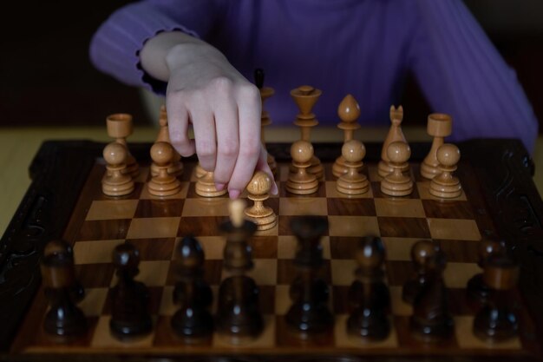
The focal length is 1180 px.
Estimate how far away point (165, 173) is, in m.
1.035
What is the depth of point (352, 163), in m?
1.031
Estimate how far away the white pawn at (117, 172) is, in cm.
103.9
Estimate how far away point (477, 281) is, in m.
0.868
